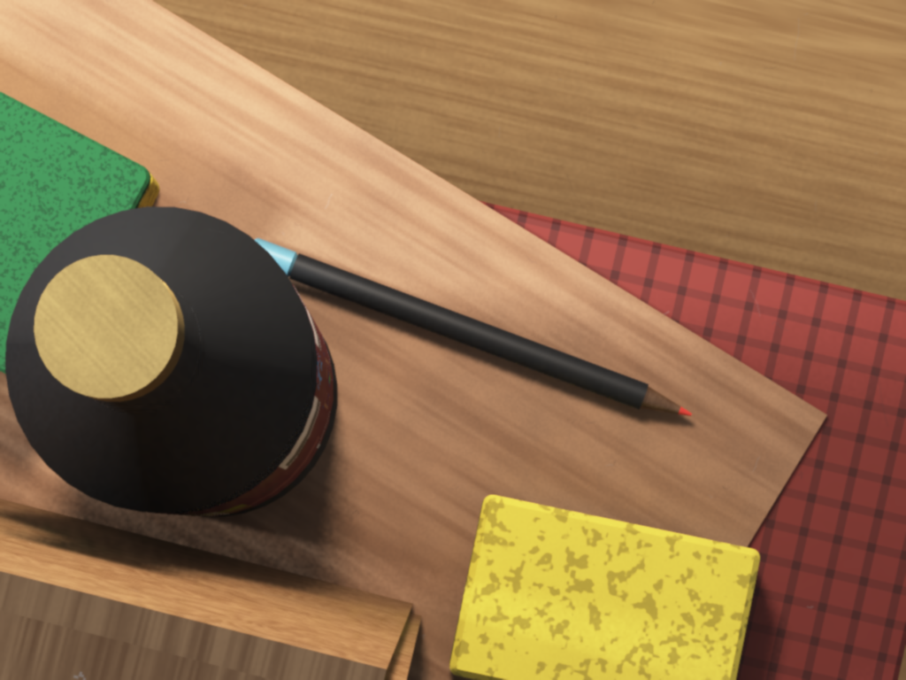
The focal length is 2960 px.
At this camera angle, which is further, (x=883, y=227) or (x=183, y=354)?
(x=883, y=227)

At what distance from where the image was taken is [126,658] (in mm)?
470

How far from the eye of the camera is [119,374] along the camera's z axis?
2.025 ft

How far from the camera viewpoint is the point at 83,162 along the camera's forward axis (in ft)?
2.915

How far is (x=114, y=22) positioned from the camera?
926 mm

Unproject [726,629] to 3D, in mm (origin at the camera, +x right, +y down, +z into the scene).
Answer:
(82, 87, 888)

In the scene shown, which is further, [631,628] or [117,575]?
[631,628]

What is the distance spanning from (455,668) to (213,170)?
0.567 feet

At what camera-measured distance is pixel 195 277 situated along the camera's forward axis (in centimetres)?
69.4

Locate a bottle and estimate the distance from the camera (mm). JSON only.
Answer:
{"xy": [170, 367], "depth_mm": 627}

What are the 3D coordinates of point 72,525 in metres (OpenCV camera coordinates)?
(-0.106, 0.052, 0.824)

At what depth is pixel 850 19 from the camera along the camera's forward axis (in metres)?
1.752

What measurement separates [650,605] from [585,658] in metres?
0.025

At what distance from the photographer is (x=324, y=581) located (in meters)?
0.911

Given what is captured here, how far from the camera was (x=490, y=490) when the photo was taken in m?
0.917

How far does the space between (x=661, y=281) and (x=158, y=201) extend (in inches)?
6.24

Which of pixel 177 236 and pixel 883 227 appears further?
pixel 883 227

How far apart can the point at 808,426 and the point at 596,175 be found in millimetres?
837
